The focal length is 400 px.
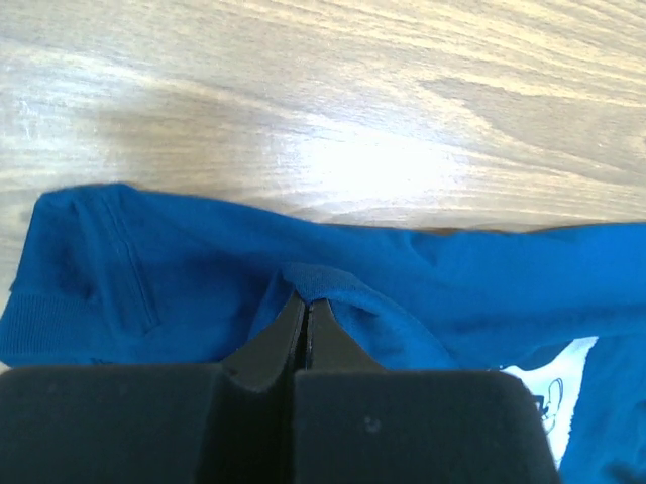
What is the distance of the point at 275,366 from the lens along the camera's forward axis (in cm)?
7.7

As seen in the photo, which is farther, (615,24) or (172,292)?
(615,24)

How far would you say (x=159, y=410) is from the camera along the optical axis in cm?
3.1

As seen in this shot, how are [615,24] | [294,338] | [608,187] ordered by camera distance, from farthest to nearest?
[608,187] → [615,24] → [294,338]

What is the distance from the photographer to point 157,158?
0.527ft

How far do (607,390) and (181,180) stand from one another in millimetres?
361

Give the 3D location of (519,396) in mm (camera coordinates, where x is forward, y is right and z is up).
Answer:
(31, 15, -12)

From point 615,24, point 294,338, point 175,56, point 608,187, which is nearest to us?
point 294,338

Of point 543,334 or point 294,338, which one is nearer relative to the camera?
point 294,338

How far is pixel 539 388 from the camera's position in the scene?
28.8 centimetres

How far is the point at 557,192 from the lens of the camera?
250mm

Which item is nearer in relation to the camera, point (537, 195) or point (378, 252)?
point (378, 252)

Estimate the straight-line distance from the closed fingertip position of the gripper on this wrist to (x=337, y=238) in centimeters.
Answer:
5.1

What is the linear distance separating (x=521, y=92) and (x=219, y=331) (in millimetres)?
208

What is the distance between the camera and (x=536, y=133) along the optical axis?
23.2 cm

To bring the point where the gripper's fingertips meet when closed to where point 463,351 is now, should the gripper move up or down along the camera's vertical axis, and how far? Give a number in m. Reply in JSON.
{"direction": "down", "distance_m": 0.044}

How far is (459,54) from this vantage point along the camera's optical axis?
20.1cm

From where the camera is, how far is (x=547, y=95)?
229mm

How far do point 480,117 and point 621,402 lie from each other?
28.6 cm

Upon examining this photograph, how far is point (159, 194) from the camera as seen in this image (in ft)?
0.533

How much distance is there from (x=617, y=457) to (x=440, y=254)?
28.7 centimetres

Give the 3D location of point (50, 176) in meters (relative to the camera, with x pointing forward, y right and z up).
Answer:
(0.148, -0.104, 0.027)

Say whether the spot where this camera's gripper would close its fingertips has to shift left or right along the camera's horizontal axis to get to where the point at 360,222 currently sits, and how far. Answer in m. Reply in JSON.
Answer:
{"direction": "right", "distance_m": 0.024}

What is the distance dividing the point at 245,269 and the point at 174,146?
61 millimetres

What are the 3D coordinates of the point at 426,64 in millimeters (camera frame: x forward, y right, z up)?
(195, 50, 91)

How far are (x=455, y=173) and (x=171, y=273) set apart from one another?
6.11 inches

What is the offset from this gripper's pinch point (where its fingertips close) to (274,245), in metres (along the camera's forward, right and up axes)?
(0.033, -0.017, 0.019)
